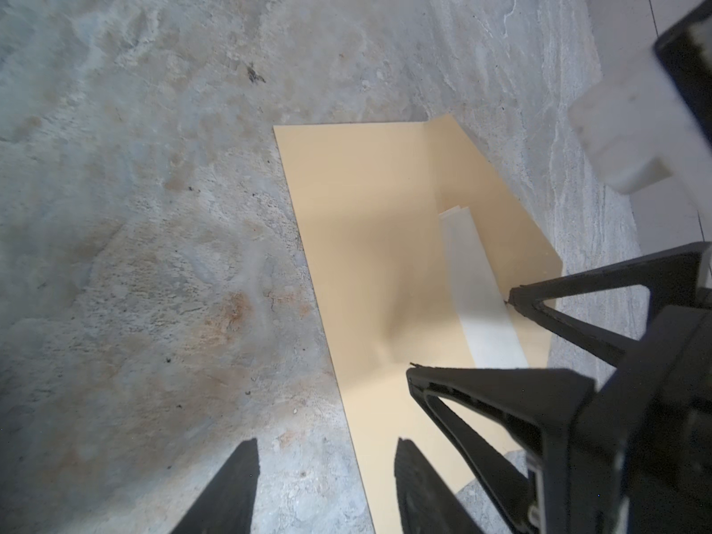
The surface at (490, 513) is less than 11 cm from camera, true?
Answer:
no
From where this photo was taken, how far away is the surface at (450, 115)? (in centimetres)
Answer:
Around 23.5 cm.
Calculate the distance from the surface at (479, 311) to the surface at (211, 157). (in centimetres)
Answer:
My estimate is 19.1 cm.
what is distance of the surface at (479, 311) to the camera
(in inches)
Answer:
The surface at (479, 311) sits about 8.6 in away.
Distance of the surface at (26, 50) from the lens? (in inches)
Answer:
Maybe 4.2 in.
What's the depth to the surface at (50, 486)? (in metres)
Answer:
Around 0.088 m.
